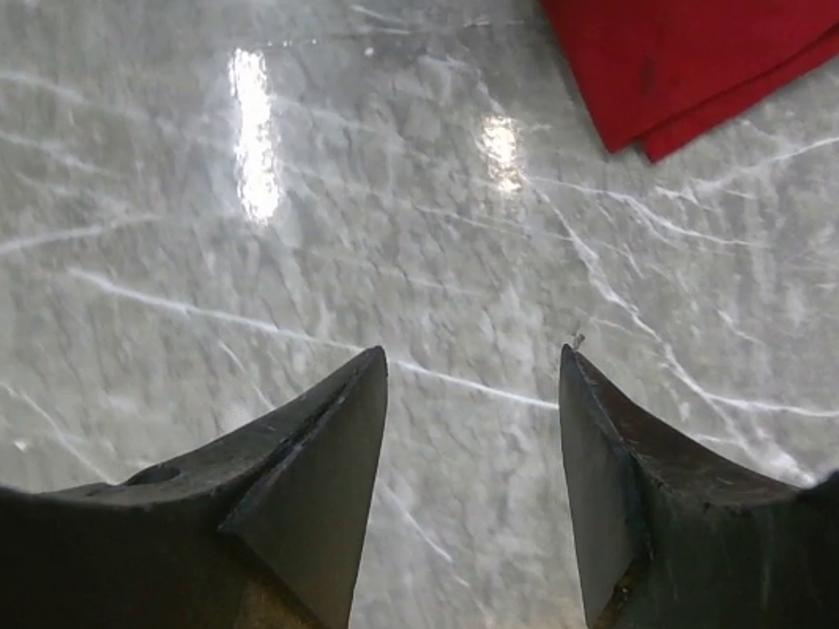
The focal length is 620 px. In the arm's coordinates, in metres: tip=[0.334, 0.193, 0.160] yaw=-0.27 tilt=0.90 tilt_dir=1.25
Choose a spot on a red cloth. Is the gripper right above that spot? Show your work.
Red cloth: pixel (688, 14)
Spot straight below the gripper: (462, 333)
Gap right in the image ≈ 0.103 m
Gap up in the image ≈ 0.147 m
Image right, in the arm's axes = (cos(yaw), sin(yaw)) = (cos(-0.27), sin(-0.27)) = (0.964, -0.267)
Image up, in the arm's axes = (-sin(yaw), cos(yaw)) = (0.267, 0.964)
Move = gap right × image right + gap up × image up = 0.103 × (0.964, -0.267) + 0.147 × (0.267, 0.964) = (0.139, 0.114) m
New position = tip + move = (0.334, 0.193) + (0.139, 0.114) = (0.473, 0.307) m
Distance to move = √(0.139² + 0.114²) = 0.180 m
Lined up (within 0.02 m)? 0.180 ≥ 0.02, so no
